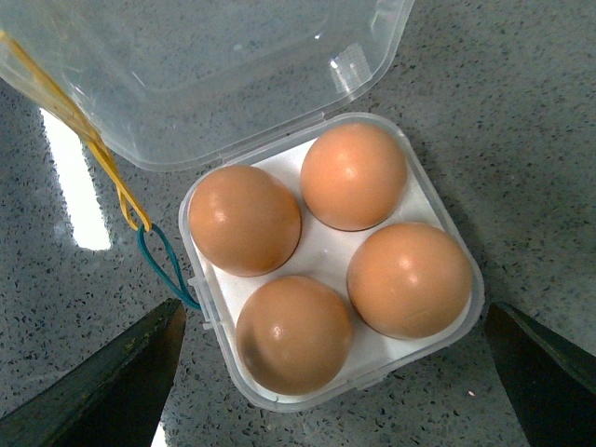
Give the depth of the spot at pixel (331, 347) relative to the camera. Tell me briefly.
Roughly 4.7 inches.
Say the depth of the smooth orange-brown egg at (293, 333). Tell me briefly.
Estimated at 4.6 inches.
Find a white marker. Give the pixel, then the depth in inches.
I can't find the white marker in this picture.
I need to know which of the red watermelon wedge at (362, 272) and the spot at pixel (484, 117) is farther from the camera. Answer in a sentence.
I don't see a red watermelon wedge.
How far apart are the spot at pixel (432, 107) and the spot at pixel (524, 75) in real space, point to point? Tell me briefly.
~2.1 inches
